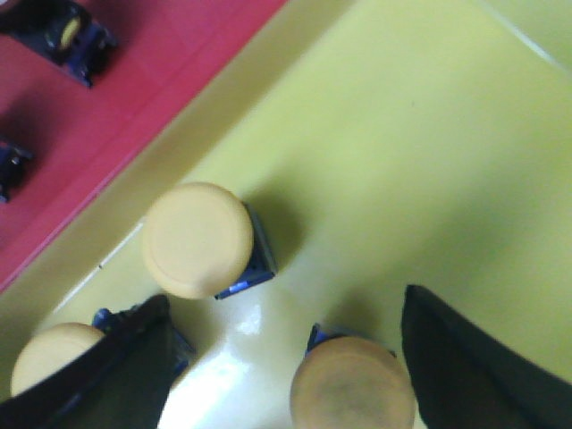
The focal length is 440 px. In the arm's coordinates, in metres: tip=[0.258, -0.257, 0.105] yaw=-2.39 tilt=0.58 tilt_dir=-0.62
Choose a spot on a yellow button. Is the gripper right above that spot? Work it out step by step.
Yellow button: pixel (197, 230)
Where the gripper would land: (319, 312)
Offset right in the image ≈ -0.034 m
Offset up in the image ≈ 0.029 m
Image right, in the arm's axes = (cos(yaw), sin(yaw)) = (cos(-2.39), sin(-2.39)) = (-0.731, -0.683)
Image up, in the arm's axes = (-sin(yaw), cos(yaw)) = (0.683, -0.731)
Move = offset right * image right + offset up * image up = -0.034 * (-0.731, -0.683) + 0.029 * (0.683, -0.731) = (0.045, 0.002) m
Goal = tip + move = (0.258, -0.257) + (0.045, 0.002) = (0.303, -0.255) m
Distance to move = sqrt(0.045^2 + 0.002^2) = 0.045 m
Lined up (within 0.02 m)? 0.045 >= 0.02, so no
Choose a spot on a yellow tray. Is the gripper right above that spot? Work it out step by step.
Yellow tray: pixel (391, 134)
Where the gripper would land: (319, 312)
Offset right in the image ≈ 0.039 m
Offset up in the image ≈ 0.086 m
Image right, in the arm's axes = (cos(yaw), sin(yaw)) = (cos(-2.39), sin(-2.39)) = (-0.731, -0.683)
Image up, in the arm's axes = (-sin(yaw), cos(yaw)) = (0.683, -0.731)
Move = offset right * image right + offset up * image up = 0.039 * (-0.731, -0.683) + 0.086 * (0.683, -0.731) = (0.030, -0.090) m
Goal = tip + move = (0.258, -0.257) + (0.030, -0.090) = (0.288, -0.347) m
Distance to move = sqrt(0.030^2 + (-0.090)^2) = 0.095 m
Lined up (within 0.02 m)? 0.095 >= 0.02, so no
